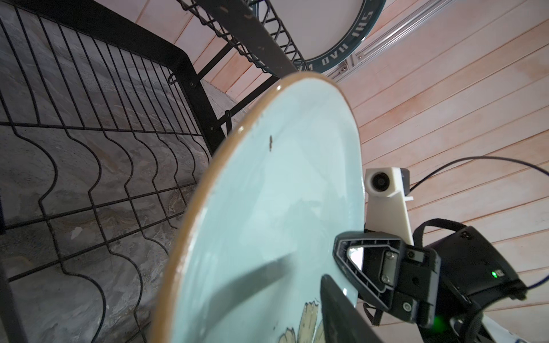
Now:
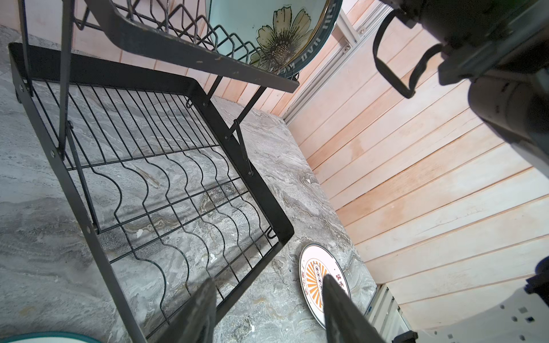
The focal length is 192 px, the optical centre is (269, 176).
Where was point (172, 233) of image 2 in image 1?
[125, 237]
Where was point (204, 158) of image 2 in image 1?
[181, 146]
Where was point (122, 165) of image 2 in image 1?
[67, 133]
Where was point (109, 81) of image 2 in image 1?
[69, 17]
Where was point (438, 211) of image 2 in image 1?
hidden
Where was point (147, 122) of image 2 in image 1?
[114, 86]
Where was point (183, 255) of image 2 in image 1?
[135, 268]
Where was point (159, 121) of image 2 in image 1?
[131, 89]
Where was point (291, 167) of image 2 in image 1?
hidden
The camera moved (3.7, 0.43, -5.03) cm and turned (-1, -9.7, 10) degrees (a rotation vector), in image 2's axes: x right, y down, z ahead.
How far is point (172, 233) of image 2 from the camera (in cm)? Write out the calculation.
Same point in image 1: (125, 237)
Lens distortion: small
Without the rotation = (125, 237) rotated by (1, 9.7, -10) degrees = (182, 247)
Shift in y = 247 - 233 = 14 px
Pixels from centre = 247 - 176 = 71 px
Depth = (focal length * move down - pixels from centre * move ahead) / shift = (192 * 0.43 - 71 * (-5.03)) / 14 = (82.56 - (-357.13)) / 14 = 439.69 / 14 = 31.4 cm
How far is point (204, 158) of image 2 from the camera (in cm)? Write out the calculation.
Same point in image 1: (181, 146)
Lens distortion: small
Without the rotation = (181, 146) rotated by (1, 9.7, -10) degrees = (214, 157)
Shift in x = 214 - 204 = 10 px
Pixels from centre = 214 - 269 = -55 px
Depth = (focal length * move right - pixels from centre * move ahead) / shift = (192 * 3.7 - (-55) * (-5.03)) / 10 = (710.4 - 276.65) / 10 = 433.75 / 10 = 43.4 cm
